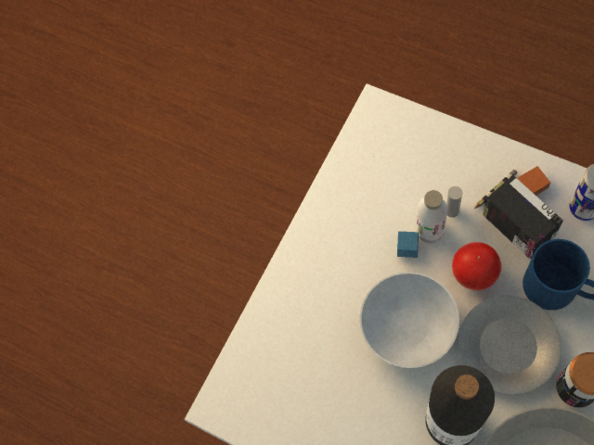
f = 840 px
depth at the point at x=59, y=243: 246 cm
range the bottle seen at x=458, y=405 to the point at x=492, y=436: 24 cm
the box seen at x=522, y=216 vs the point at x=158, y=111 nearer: the box seen at x=522, y=216
